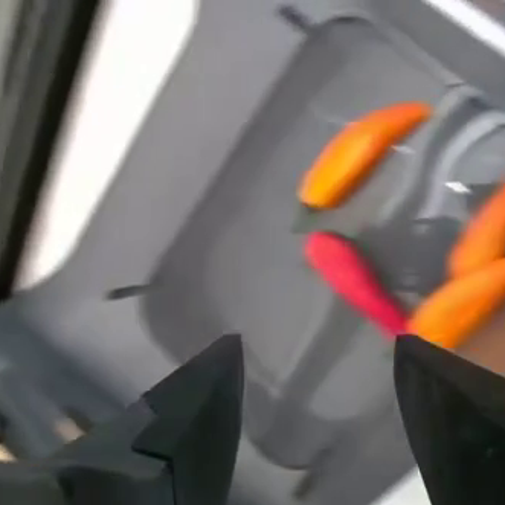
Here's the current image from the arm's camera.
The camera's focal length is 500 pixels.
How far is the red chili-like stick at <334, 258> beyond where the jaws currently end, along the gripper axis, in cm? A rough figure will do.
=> roughly 9 cm
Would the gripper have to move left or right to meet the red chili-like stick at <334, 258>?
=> right
